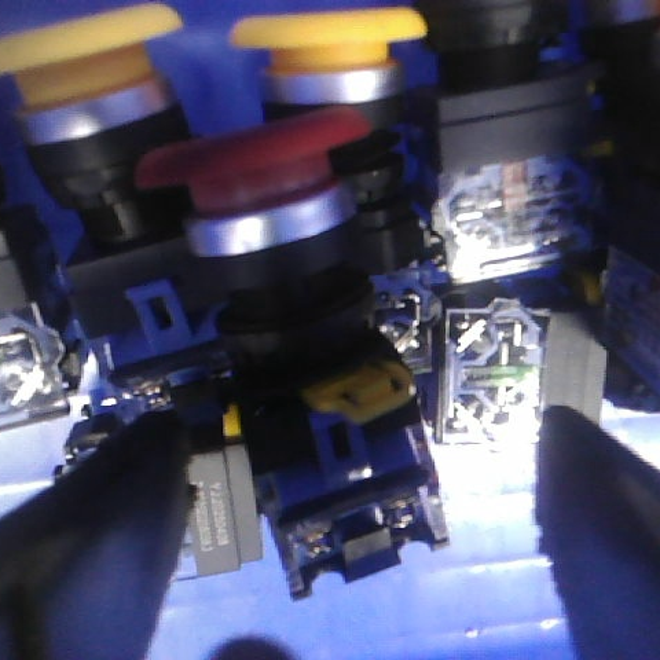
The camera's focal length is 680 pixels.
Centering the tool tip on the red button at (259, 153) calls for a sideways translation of 1.4 cm left.
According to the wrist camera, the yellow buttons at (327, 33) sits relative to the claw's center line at 7.4 cm up.
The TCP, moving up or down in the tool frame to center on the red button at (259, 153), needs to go 5.7 cm up.
